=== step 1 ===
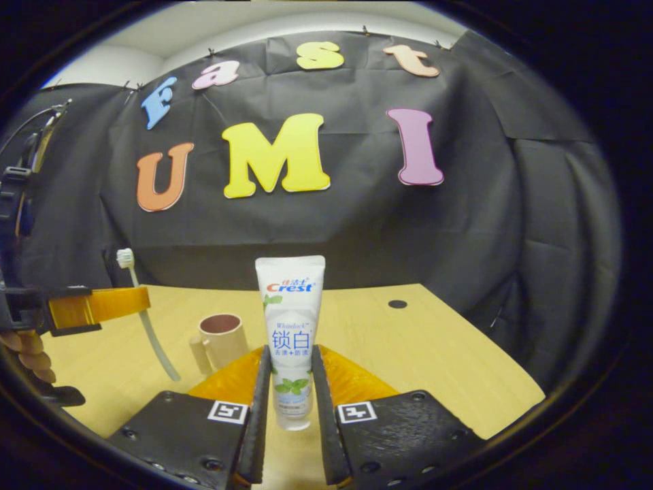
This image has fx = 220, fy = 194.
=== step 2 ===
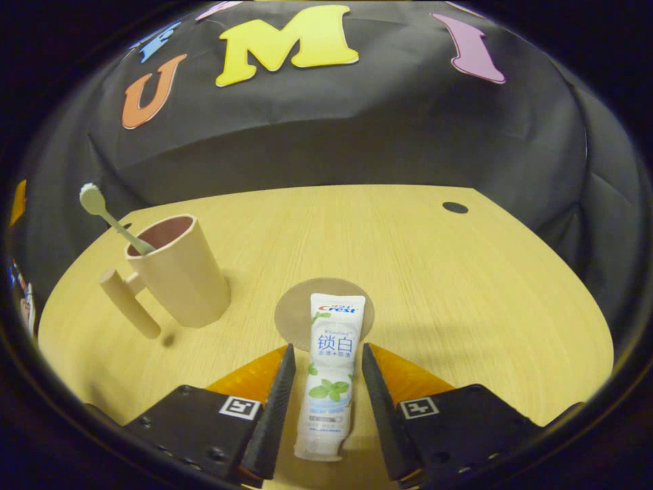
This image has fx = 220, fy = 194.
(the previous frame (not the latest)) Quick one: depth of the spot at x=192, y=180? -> 65.2 cm
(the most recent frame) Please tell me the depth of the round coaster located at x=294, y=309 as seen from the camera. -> 20.3 cm
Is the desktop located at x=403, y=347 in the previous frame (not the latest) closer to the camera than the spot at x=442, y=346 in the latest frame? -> no
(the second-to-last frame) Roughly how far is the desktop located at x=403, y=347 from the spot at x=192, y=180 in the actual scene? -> 86.4 cm
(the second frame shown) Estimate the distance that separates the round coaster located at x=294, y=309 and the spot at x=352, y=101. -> 45.4 cm
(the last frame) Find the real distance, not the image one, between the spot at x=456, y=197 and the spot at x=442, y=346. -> 41.1 cm
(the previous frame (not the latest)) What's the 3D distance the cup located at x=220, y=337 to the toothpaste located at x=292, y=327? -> 23.9 cm
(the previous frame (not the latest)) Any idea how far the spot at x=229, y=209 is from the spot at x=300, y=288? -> 64.2 cm
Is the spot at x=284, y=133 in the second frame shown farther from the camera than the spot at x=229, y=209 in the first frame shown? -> no
